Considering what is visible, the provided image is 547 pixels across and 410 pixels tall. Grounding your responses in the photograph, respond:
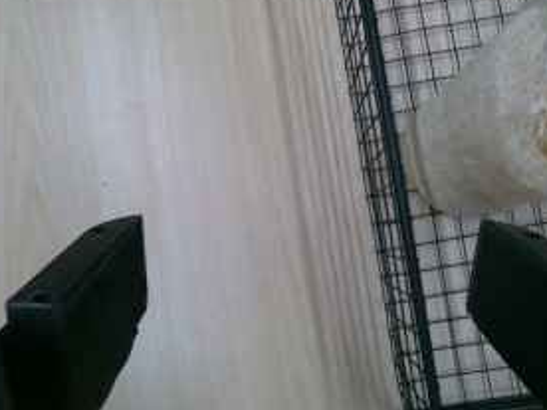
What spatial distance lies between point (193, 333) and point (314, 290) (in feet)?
0.213

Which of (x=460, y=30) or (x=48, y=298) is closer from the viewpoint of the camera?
(x=48, y=298)

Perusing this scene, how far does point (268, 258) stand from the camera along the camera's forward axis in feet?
0.713

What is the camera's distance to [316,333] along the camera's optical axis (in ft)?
0.702

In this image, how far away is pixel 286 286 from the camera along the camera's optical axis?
0.709 ft

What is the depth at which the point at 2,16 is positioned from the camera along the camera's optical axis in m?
0.233

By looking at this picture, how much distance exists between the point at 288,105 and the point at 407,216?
108mm

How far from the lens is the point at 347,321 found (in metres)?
0.214

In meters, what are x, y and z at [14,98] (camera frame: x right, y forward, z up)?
(-0.140, 0.230, 0.058)

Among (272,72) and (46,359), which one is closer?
(46,359)

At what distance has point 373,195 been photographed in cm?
21.6

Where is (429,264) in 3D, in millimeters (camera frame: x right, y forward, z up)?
(77, 213, -29)

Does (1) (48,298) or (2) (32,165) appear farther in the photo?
(2) (32,165)

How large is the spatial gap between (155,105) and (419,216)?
0.480 feet

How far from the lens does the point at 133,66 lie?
228 mm

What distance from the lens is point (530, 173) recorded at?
13.4 cm

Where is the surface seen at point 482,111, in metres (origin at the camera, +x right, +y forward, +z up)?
(0.066, 0.137, 0.029)

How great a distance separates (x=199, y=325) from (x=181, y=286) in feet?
0.072

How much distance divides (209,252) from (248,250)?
0.067ft

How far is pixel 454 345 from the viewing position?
210mm

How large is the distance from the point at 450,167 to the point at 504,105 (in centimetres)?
4.0
